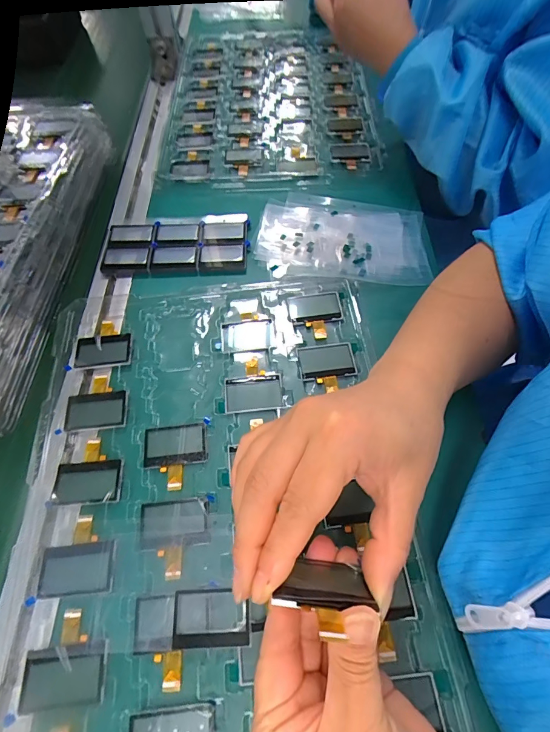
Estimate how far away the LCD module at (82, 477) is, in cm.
27.7
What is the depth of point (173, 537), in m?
0.251
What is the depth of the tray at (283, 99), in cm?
52.3
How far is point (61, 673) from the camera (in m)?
0.222
